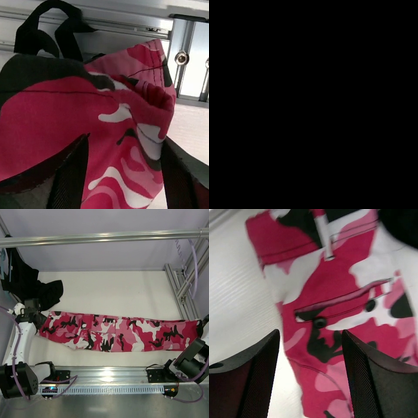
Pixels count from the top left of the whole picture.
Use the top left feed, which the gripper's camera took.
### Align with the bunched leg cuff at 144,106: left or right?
Right.

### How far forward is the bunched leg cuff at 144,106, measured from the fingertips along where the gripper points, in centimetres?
~1.3 cm.

